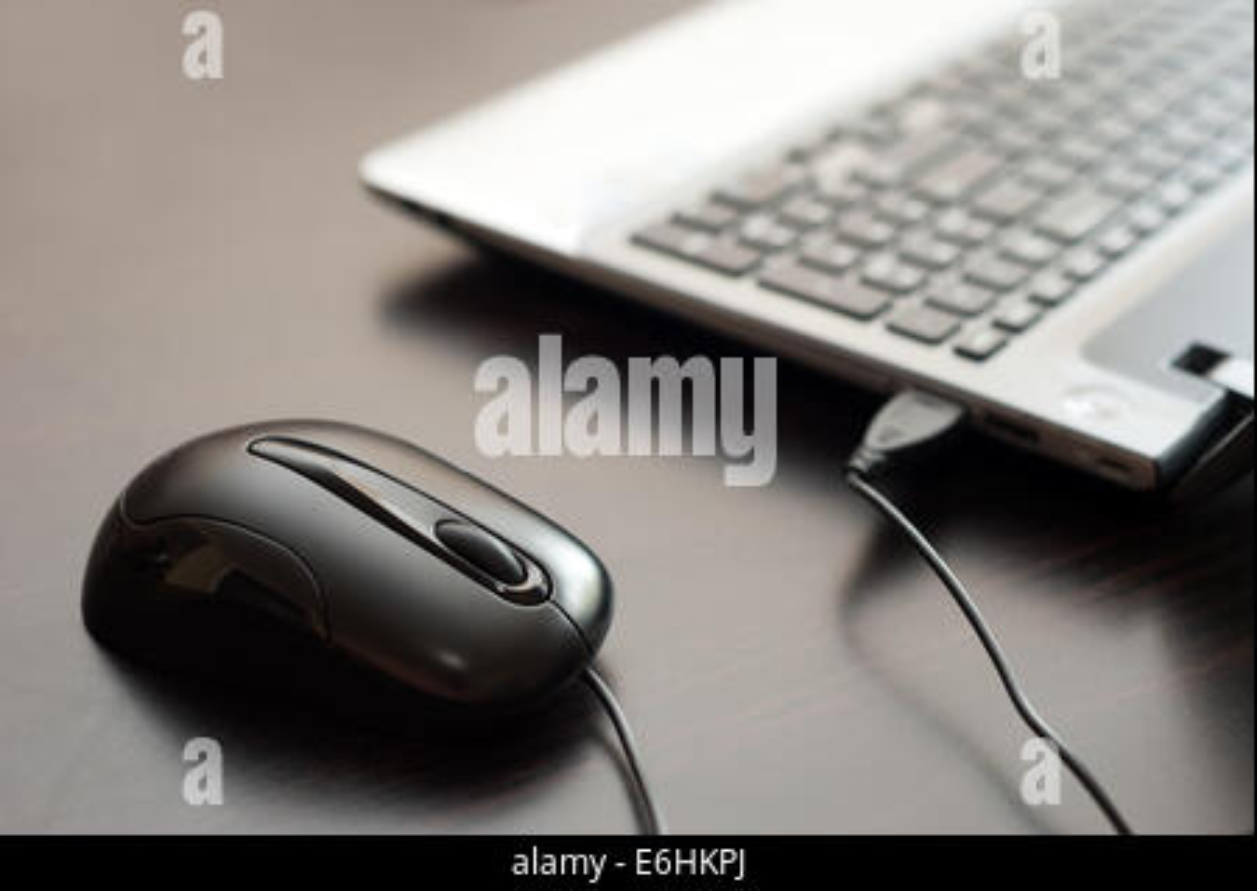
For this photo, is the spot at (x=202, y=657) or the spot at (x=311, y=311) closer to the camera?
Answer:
the spot at (x=202, y=657)
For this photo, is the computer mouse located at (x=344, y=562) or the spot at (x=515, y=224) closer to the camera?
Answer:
the computer mouse located at (x=344, y=562)
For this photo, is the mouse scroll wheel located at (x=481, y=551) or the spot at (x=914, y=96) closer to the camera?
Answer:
the mouse scroll wheel located at (x=481, y=551)
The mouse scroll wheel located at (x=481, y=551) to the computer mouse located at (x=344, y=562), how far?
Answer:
25 millimetres
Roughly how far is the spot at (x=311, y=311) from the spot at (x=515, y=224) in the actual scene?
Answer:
53 millimetres
